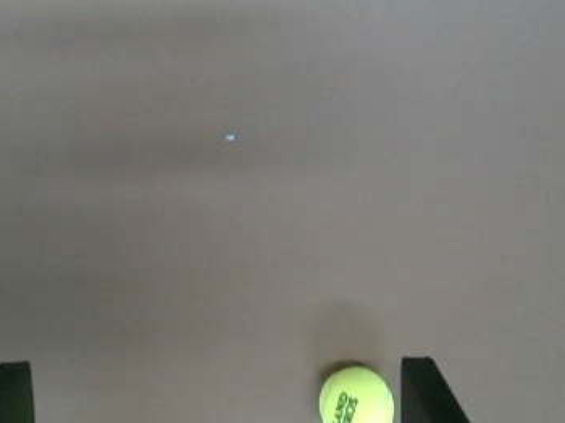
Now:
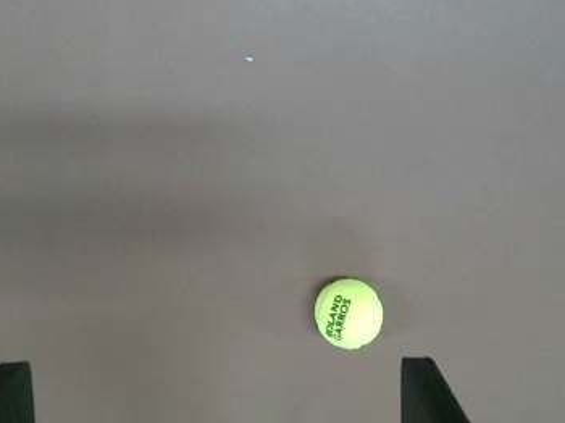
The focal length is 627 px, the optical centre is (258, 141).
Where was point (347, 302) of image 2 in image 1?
[354, 402]
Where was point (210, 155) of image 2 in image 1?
[194, 243]
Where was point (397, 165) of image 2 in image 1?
[405, 243]
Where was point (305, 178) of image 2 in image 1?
[302, 262]
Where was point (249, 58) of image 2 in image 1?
[230, 137]
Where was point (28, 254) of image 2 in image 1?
[5, 354]
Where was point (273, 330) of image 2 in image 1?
[276, 418]
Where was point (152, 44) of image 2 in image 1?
[118, 127]
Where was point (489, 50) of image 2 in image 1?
[507, 112]
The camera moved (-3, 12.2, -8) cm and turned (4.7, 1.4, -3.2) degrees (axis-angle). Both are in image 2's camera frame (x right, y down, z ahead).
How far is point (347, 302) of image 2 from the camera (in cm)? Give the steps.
Match in image 1: (354, 402)
Lens distortion: small
Without the rotation = (354, 402) rotated by (-4.7, -1.4, 3.2) degrees = (325, 468)
Parallax in y = 468 - 302 = 166 px
Pixels from centre = 468 - 141 = 327 px
Depth = (focal length × move down - pixels from centre × move ahead) / parallax = (627 × 12.2 - 327 × (-8)) / 166 = (7649.4 - (-2616)) / 166 = 10265.4 / 166 = 61.8 cm
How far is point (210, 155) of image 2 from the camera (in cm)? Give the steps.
Match in image 1: (194, 243)
Lens distortion: small
Without the rotation = (194, 243) rotated by (-4.7, -1.4, 3.2) degrees = (170, 293)
Parallax in y = 293 - 155 = 138 px
Pixels from centre = 293 - 141 = 152 px
Depth = (focal length × move down - pixels from centre × move ahead) / parallax = (627 × 12.2 - 152 × (-8)) / 138 = (7649.4 - (-1216)) / 138 = 8865.4 / 138 = 64.2 cm
